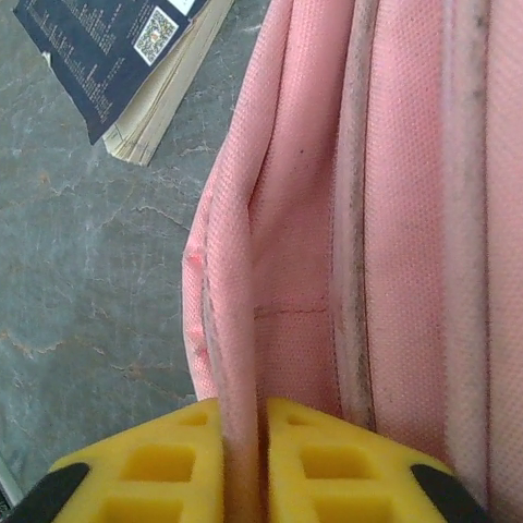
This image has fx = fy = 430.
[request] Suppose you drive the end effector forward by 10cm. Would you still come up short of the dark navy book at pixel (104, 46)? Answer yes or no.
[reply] yes
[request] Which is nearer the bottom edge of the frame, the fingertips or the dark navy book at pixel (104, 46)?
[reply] the fingertips
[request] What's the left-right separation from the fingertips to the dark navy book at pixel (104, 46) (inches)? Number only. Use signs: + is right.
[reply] -3.4
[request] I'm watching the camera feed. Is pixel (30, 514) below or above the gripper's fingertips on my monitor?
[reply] below
